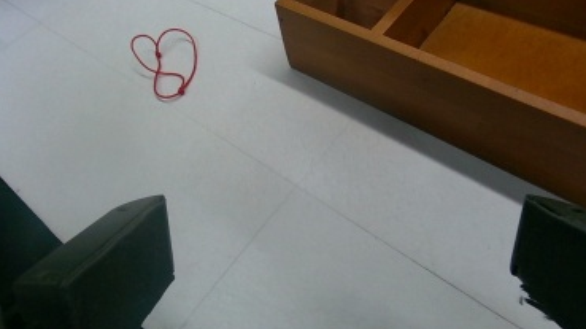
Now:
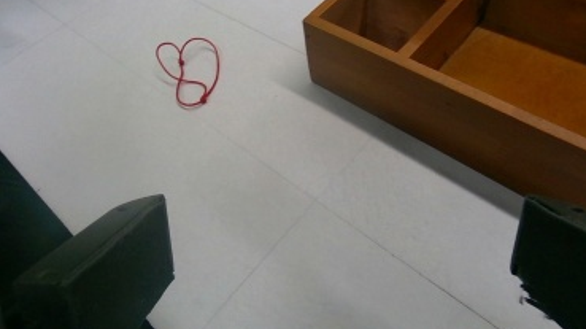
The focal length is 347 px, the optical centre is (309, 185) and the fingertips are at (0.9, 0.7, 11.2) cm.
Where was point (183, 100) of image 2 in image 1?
[161, 93]
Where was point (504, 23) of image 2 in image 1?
out of view
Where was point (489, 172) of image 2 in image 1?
[472, 148]
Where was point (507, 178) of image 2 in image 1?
[489, 154]
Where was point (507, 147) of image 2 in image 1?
[487, 121]
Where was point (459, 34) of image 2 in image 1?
[438, 10]
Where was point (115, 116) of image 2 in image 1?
[93, 113]
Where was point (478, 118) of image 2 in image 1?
[456, 92]
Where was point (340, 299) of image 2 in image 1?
[324, 284]
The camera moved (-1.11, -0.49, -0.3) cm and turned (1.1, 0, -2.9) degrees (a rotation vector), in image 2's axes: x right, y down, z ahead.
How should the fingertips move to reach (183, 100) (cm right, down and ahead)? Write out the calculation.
Same point in image 1: (161, 93)
Lens distortion: small
Corrected for the turn = (161, 93) rotated by (-1.1, 0, 2.9) degrees = (166, 93)
Shift in x = 166 - 183 = -17 px
Pixels from centre = 166 - 309 = -143 px
Depth = (focal length * move right - pixels from centre * move ahead) / shift = (347 * (-1.11) - (-143) * (-0.3)) / (-17) = (-385.17 - 42.9) / (-17) = -428.07 / (-17) = 25.2 cm
Right of the camera = (x - centre x) * depth / focal length = (183 - 309) * 25.2 / 347 = -9.2 cm
Down from the camera = (y - centre y) * depth / focal length = (100 - 185) * 25.2 / 347 = -6.2 cm
Offset = (right, down, depth) - fingertips = (-9.2, -6.2, 25.2) - (0.9, 0.7, 11.2) = (-10.1, -6.9, 14.0) cm
Is that point where the fingertips would close? no
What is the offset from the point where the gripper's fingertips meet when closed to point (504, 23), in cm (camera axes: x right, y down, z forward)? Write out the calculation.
Same point in image 1: out of view, so can't triangulate
Depth by eye ~ 24.8 cm
Right of the camera ~ 14.1 cm
Down from the camera ~ -11.8 cm
Offset = (right, down, depth) - fingertips = (14.1, -11.8, 24.8) - (0.9, 0.7, 11.2) = (13.2, -12.5, 13.6) cm
Is that point where the fingertips would close? no
